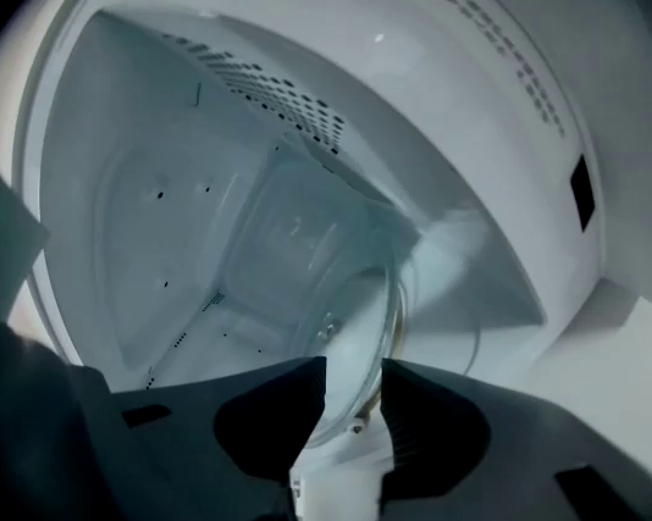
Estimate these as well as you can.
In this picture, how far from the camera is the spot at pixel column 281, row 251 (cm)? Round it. Its depth is about 31 cm.
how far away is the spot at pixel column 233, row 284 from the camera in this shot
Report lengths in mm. About 322 mm from the camera.
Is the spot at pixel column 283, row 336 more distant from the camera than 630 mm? Nope.
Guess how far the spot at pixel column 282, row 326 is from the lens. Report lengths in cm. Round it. 32 cm or so.
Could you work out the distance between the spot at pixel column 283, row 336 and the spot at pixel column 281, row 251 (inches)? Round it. It's about 6 in.
